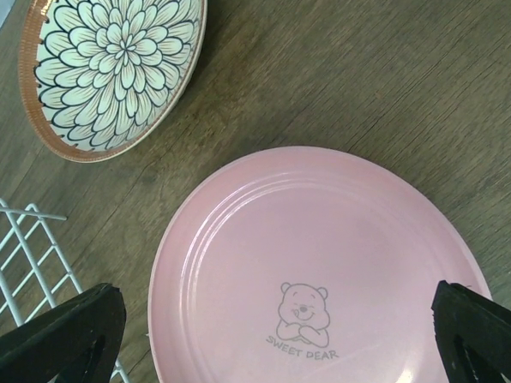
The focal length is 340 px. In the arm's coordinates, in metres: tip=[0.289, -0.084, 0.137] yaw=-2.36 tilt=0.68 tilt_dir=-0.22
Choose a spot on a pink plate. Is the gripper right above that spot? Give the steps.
Pink plate: pixel (302, 262)
Spot straight below the gripper: (352, 264)
Offset right in the picture: about -0.030 m
Offset up in the picture: about -0.001 m
Picture right, in the arm's axes = (cos(yaw), sin(yaw)) = (cos(-2.36), sin(-2.36)) = (-0.710, -0.704)
Picture up, in the arm's axes = (-sin(yaw), cos(yaw)) = (0.704, -0.710)
Move = offset right * picture right + offset up * picture up = -0.030 * (-0.710, -0.704) + (-0.001) * (0.704, -0.710) = (0.021, 0.022) m
Goal = tip + move = (0.289, -0.084) + (0.021, 0.022) = (0.310, -0.062) m
Distance to move = sqrt(0.021^2 + 0.022^2) = 0.030 m
Lined up (within 0.02 m)? 0.030 >= 0.02, so no
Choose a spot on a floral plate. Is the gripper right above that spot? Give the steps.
Floral plate: pixel (111, 45)
Spot straight below the gripper: (352, 264)
Offset right in the picture: about -0.209 m
Offset up in the picture: about 0.181 m
Picture right, in the arm's axes = (cos(yaw), sin(yaw)) = (cos(-2.36), sin(-2.36)) = (-0.710, -0.704)
Picture up, in the arm's axes = (-sin(yaw), cos(yaw)) = (0.704, -0.710)
Move = offset right * picture right + offset up * picture up = -0.209 * (-0.710, -0.704) + 0.181 * (0.704, -0.710) = (0.276, 0.019) m
Goal = tip + move = (0.289, -0.084) + (0.276, 0.019) = (0.565, -0.065) m
Distance to move = sqrt(0.276^2 + 0.019^2) = 0.277 m
Lined up (within 0.02 m)? 0.277 >= 0.02, so no
